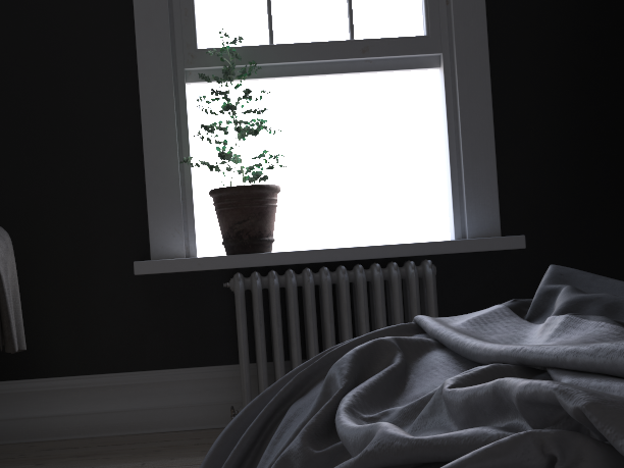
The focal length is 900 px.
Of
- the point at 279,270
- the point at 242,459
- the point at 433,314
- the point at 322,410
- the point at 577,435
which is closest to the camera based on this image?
the point at 577,435

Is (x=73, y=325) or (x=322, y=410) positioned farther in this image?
(x=73, y=325)

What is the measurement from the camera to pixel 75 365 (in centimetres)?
472

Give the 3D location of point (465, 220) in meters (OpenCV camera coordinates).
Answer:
(0.81, -0.07, 4.83)

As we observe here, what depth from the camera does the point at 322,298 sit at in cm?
459

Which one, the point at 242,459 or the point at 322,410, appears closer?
the point at 322,410

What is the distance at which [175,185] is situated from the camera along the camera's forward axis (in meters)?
4.67

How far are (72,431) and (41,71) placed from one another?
75.3 inches

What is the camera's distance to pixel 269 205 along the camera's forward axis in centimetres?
457

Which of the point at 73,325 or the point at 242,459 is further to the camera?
the point at 73,325

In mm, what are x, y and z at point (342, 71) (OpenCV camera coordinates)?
(158, -861, 4852)

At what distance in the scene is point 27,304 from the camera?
471 cm

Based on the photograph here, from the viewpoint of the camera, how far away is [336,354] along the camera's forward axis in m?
2.15

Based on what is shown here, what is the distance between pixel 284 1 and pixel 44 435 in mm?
2616

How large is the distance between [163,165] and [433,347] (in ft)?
9.83

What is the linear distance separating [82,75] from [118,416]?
1.82 meters

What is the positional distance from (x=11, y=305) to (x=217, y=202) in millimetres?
1340

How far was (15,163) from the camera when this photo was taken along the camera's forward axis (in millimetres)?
4724

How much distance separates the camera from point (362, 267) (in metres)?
4.52

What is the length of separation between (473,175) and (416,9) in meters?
0.93

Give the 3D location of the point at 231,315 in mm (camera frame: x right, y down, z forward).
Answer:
(-429, 437, 4813)

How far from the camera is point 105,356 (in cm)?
474

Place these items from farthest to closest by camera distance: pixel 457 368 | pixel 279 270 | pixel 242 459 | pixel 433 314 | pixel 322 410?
1. pixel 279 270
2. pixel 433 314
3. pixel 242 459
4. pixel 457 368
5. pixel 322 410
